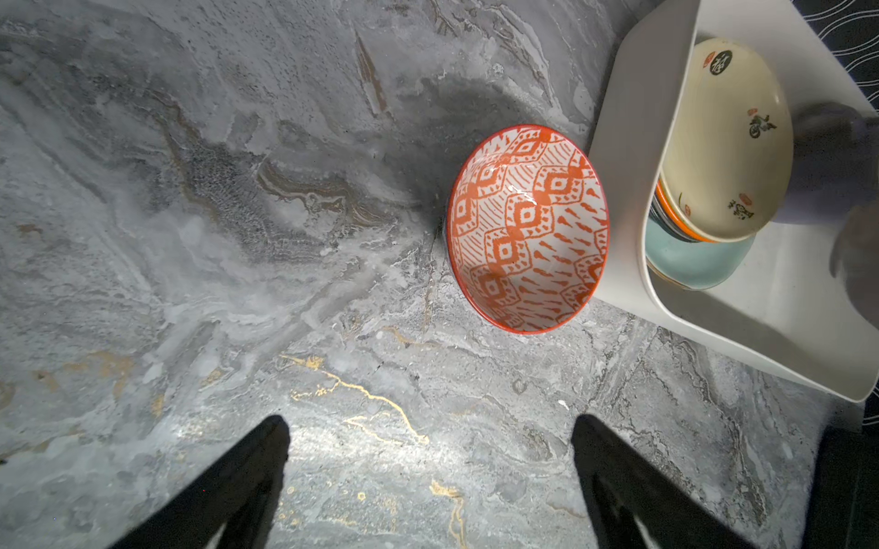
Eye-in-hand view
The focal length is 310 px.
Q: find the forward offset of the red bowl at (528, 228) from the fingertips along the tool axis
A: 145 mm.
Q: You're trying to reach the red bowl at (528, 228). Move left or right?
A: Right.
